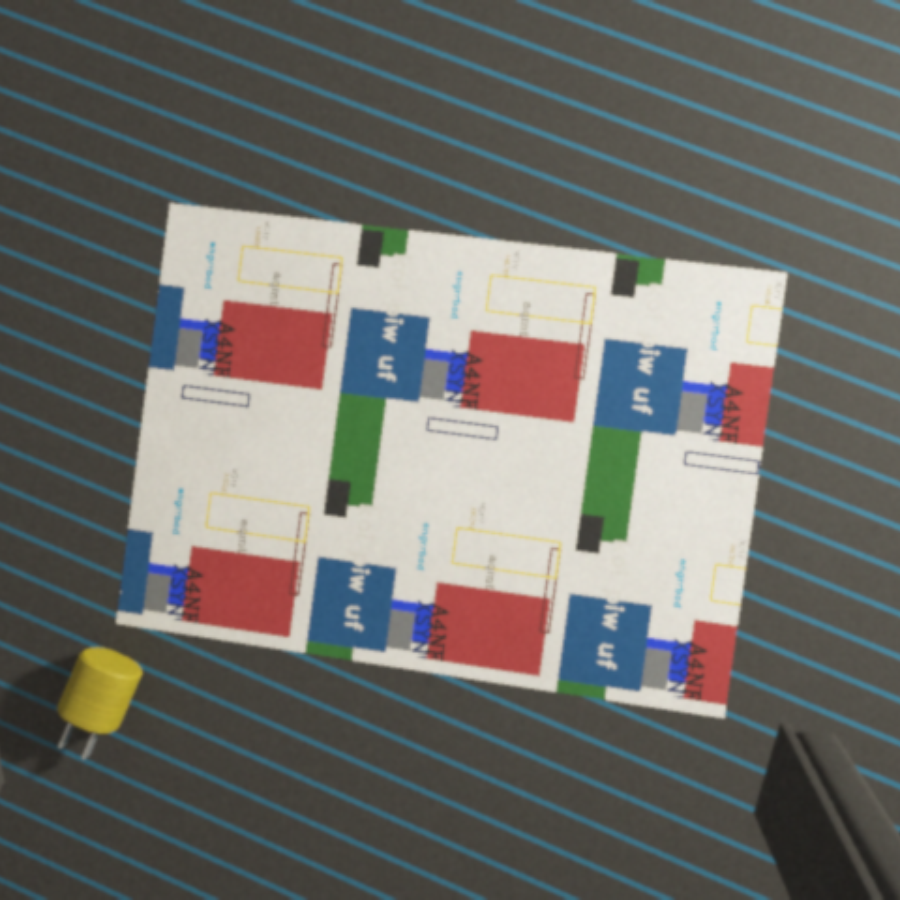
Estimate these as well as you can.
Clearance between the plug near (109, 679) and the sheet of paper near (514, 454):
0.013 m
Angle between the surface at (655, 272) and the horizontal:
0°
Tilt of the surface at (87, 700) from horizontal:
0°
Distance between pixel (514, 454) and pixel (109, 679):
0.218 m
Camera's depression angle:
89°
